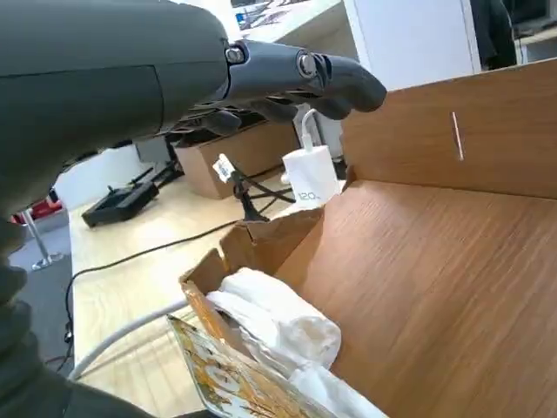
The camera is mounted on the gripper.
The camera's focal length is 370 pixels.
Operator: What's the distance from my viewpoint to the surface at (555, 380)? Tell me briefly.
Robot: The surface at (555, 380) sits about 105 mm away.
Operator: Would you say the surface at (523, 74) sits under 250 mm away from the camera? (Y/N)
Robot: Y
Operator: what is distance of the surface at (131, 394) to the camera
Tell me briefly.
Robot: 236 mm from the camera.
